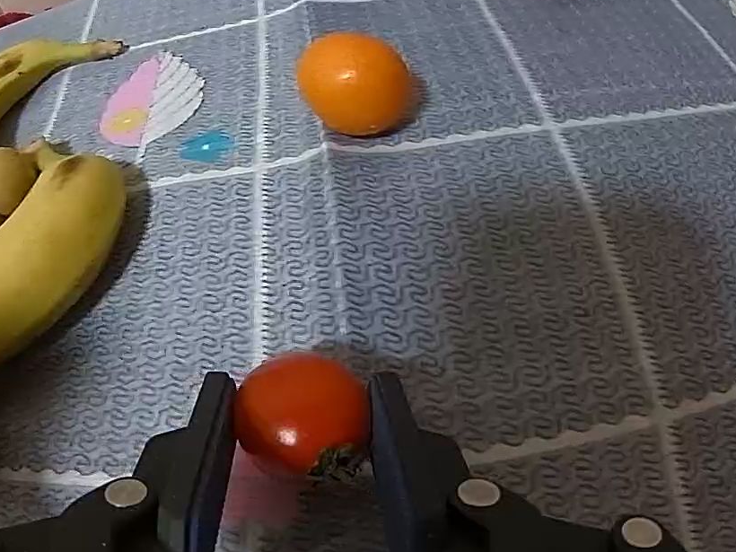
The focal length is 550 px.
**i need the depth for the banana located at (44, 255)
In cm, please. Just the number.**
15.3

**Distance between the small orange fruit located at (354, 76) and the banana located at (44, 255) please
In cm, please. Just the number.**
11.1

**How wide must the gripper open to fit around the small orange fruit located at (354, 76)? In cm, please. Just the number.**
3.5

